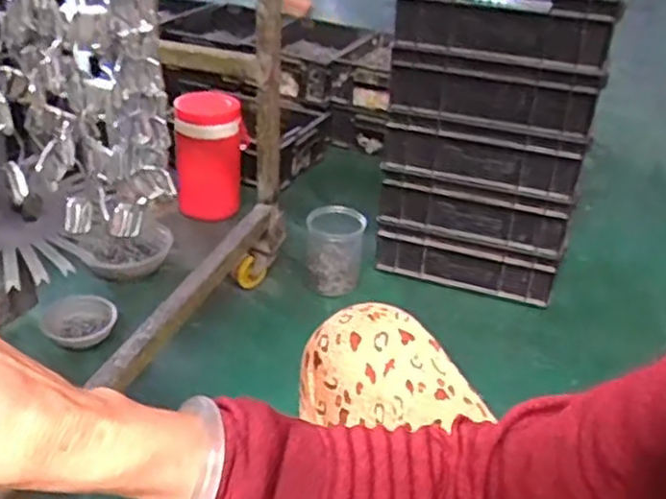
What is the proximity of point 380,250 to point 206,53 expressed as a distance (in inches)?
18.87

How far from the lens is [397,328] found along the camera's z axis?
557 mm

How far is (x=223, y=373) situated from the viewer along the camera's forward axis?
1154 millimetres

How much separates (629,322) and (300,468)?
3.673 ft

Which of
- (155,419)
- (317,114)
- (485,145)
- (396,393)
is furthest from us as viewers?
(317,114)

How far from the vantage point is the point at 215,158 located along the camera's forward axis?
145.1 cm

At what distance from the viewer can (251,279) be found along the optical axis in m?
1.294

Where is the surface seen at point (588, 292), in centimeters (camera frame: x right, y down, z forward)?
(48.5, 8.1, 135.4)

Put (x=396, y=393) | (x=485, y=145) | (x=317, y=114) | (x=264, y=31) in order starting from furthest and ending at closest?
(x=317, y=114) > (x=485, y=145) > (x=264, y=31) > (x=396, y=393)

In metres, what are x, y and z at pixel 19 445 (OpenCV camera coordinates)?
(-0.118, 0.074, 0.269)

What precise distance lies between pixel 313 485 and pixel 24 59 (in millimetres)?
341

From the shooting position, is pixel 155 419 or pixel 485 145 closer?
pixel 155 419

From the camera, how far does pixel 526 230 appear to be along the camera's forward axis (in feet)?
4.069

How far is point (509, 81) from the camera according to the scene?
1136 mm

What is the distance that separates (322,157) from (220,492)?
1.456 meters

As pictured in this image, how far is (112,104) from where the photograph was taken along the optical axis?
1.756ft

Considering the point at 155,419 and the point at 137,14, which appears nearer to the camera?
the point at 155,419

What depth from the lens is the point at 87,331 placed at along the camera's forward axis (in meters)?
1.164

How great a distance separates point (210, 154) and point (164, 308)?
1.818 ft

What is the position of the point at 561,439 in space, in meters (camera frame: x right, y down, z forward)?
(0.105, 0.088, 0.328)

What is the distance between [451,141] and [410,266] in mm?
256

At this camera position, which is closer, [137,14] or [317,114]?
[137,14]

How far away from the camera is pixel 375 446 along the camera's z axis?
36.2 cm
